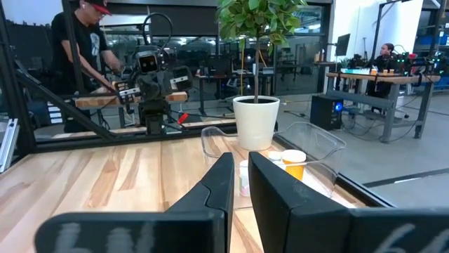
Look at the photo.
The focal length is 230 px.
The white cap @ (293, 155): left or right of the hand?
right
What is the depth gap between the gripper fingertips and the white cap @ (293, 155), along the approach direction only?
11.8 in
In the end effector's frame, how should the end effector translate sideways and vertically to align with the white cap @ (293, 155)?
right 5.0 in; down 6.2 in
